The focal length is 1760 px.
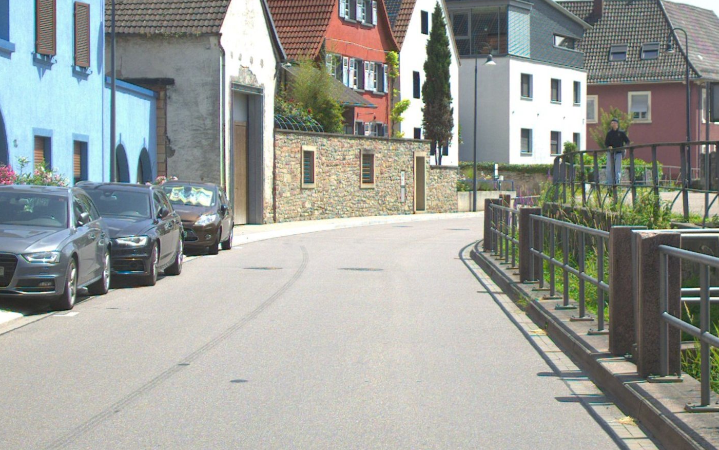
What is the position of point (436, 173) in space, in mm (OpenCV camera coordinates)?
(3058, -1992, 69330)

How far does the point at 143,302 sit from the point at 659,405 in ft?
37.1

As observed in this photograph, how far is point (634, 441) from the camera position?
11374 mm

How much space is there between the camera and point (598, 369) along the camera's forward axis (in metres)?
15.4

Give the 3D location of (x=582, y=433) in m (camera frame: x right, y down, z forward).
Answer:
(1.48, 1.37, 11.67)

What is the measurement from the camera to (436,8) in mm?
76695

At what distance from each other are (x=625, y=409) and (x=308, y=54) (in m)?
53.5

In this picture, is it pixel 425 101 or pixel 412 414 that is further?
pixel 425 101

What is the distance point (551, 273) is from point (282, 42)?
30.3 metres

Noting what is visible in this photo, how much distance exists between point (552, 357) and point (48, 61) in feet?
69.2

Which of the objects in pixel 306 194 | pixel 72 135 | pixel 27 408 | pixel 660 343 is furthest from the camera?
pixel 306 194

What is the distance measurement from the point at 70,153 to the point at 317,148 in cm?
2094

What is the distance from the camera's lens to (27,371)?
14739 mm

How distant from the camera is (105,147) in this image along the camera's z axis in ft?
135

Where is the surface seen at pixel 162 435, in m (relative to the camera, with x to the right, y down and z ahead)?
(-1.26, 1.34, 11.22)

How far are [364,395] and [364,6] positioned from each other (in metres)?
56.7

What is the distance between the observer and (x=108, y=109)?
41421 mm

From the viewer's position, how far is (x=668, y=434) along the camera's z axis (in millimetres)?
11408

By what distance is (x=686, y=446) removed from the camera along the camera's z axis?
10.8 meters

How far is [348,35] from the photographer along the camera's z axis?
221 ft

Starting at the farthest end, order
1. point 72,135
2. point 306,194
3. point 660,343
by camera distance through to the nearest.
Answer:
point 306,194 → point 72,135 → point 660,343

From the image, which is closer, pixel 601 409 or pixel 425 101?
pixel 601 409

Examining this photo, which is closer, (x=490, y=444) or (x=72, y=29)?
(x=490, y=444)
